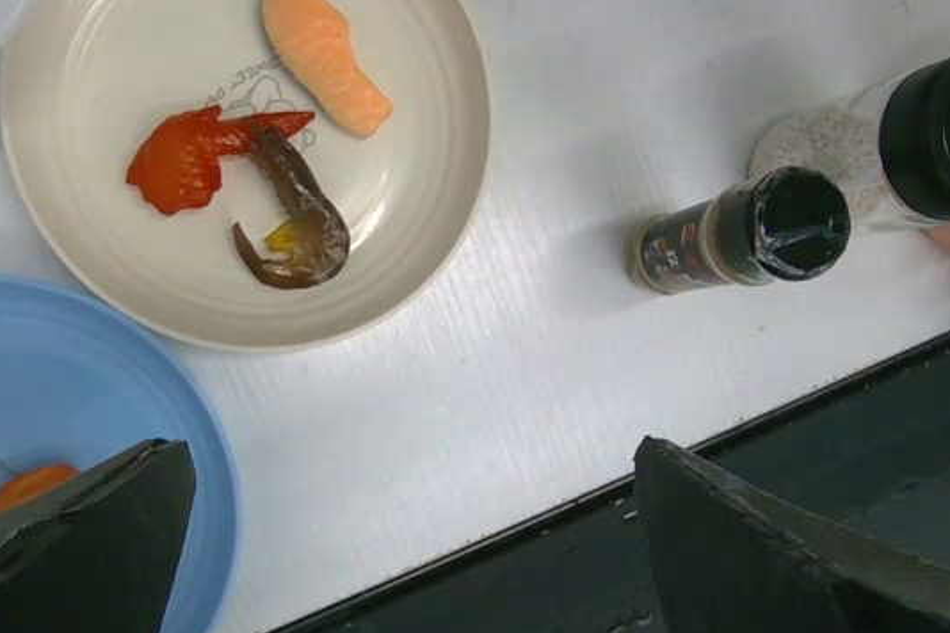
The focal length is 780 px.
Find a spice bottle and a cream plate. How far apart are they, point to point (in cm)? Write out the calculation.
Spice bottle: pixel (760, 237), depth ≈ 26.9 cm
Cream plate: pixel (137, 47), depth ≈ 32.3 cm
Difference in the image plane ≈ 25.4 cm
Depth difference = 32.3 - 26.9 = 5.4 cm
Distance = sqrt(difference in the image plane^2 + depth difference^2) = sqrt(25.4^2 + 5.4^2) = 26.0 cm
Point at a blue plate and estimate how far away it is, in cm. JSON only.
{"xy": [64, 384], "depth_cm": 32.5}
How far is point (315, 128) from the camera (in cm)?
33.9
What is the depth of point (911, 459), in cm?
41.0
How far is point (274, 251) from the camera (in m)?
0.336
